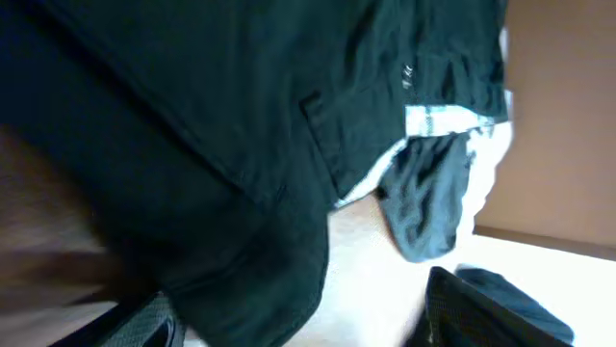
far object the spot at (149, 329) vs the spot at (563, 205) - The spot at (563, 205).
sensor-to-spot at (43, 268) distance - 0.071m.
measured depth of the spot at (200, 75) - 0.098m.
